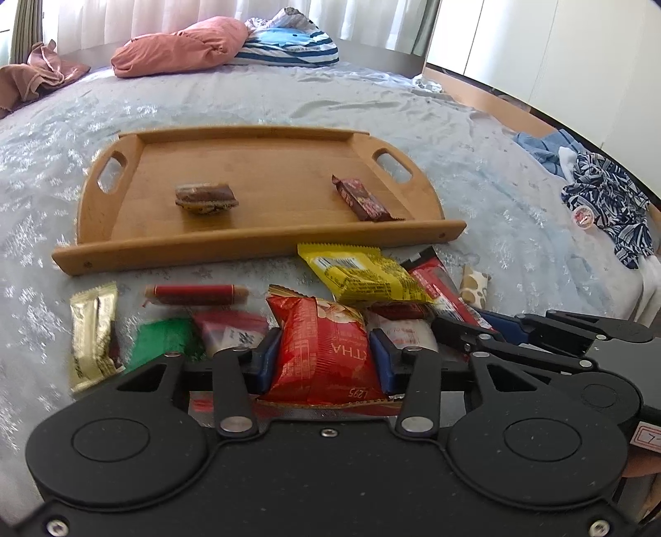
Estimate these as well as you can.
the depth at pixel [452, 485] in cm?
4 cm
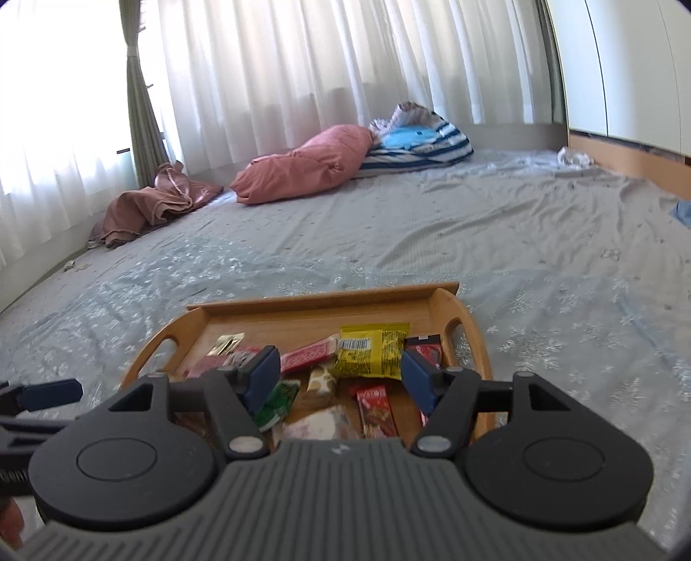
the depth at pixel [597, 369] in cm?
23 cm
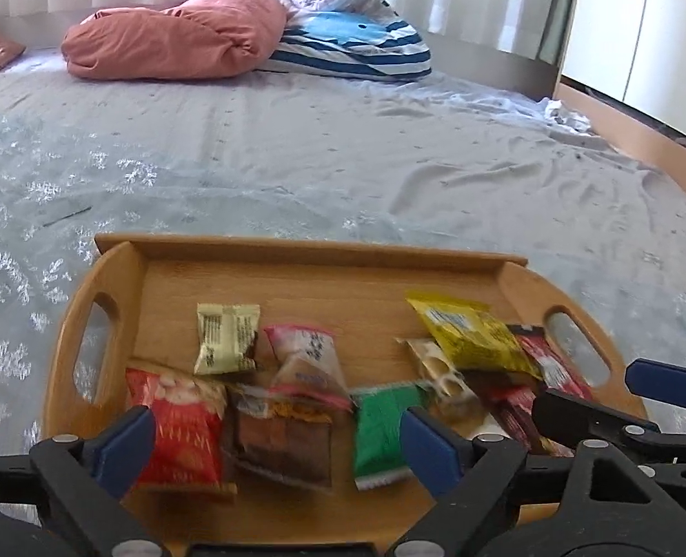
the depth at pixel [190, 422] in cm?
20 cm
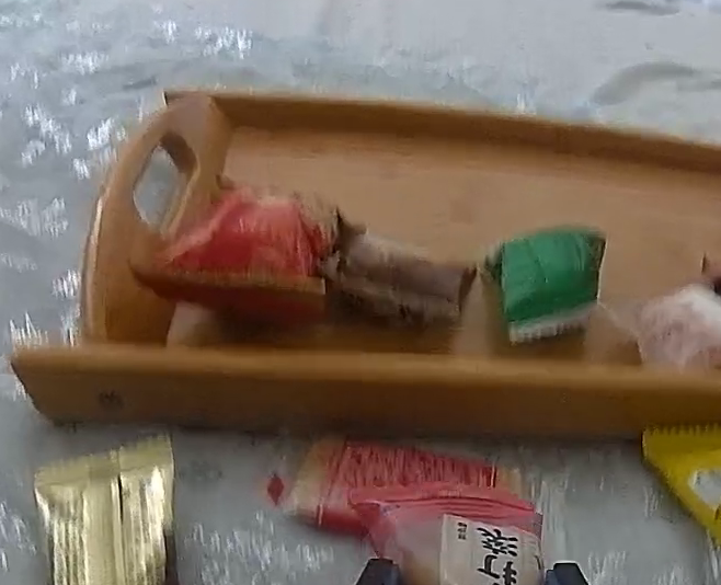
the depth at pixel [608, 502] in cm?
23 cm
